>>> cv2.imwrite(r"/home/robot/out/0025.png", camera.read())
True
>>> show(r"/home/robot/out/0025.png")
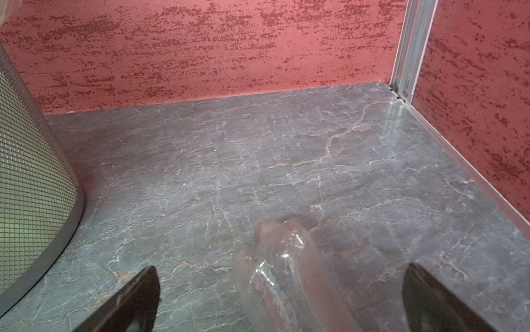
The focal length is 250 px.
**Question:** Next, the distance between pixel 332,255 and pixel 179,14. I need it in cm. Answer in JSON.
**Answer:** {"estimate_cm": 38.7}

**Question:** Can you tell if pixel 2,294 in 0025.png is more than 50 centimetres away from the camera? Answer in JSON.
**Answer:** {"estimate": false}

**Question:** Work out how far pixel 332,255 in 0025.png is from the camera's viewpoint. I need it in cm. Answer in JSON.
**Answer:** {"estimate_cm": 22.4}

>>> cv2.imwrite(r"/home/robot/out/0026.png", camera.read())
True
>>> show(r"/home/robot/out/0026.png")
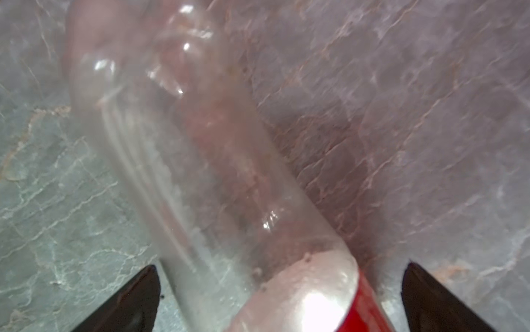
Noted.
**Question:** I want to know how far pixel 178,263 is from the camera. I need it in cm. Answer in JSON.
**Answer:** {"estimate_cm": 13.3}

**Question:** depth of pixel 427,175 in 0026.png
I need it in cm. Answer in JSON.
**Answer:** {"estimate_cm": 12.1}

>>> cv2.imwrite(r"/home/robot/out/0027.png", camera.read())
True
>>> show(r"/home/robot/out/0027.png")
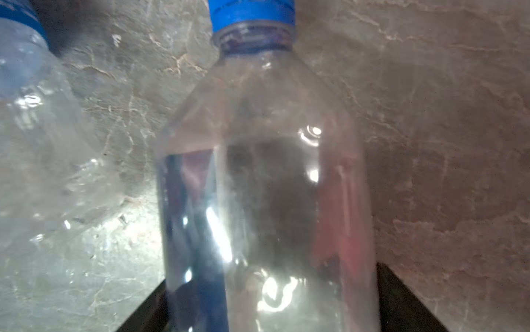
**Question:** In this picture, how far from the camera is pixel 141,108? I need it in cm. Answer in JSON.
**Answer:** {"estimate_cm": 12.5}

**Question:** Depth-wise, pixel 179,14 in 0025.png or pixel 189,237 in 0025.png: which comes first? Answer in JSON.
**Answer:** {"estimate": "pixel 189,237 in 0025.png"}

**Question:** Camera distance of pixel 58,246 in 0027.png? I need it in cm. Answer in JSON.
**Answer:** {"estimate_cm": 13.7}

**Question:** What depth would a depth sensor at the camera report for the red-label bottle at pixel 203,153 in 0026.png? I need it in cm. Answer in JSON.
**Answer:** {"estimate_cm": 12.8}

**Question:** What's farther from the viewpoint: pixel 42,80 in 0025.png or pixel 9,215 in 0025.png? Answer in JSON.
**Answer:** {"estimate": "pixel 42,80 in 0025.png"}

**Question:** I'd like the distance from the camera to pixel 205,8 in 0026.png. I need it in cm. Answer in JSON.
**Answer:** {"estimate_cm": 12.8}

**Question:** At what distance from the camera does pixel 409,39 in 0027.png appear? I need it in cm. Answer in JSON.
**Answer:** {"estimate_cm": 11.2}

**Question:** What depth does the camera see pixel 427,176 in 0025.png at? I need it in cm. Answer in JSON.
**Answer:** {"estimate_cm": 27.5}

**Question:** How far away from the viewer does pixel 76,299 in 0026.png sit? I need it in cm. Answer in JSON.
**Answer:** {"estimate_cm": 14.0}

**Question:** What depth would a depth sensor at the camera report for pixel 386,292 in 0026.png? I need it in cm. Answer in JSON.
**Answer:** {"estimate_cm": 12.5}

